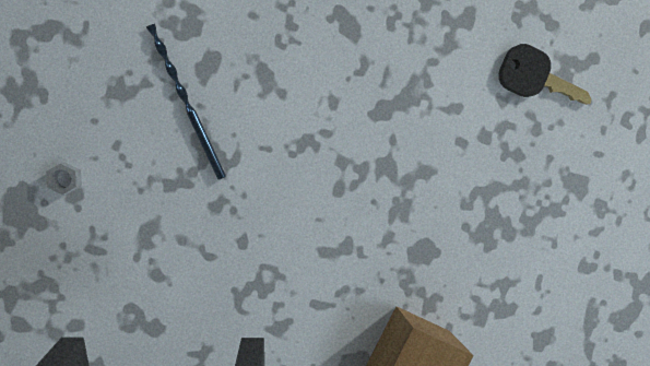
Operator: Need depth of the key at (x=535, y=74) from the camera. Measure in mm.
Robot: 179 mm
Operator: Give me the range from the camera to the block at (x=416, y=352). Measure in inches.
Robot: 6.4 in
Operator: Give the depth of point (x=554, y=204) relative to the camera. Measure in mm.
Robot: 189 mm
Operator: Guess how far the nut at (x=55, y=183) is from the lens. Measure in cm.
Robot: 16.1 cm
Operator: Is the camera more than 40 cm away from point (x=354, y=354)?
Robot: no
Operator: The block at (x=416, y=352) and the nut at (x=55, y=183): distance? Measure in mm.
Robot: 142 mm
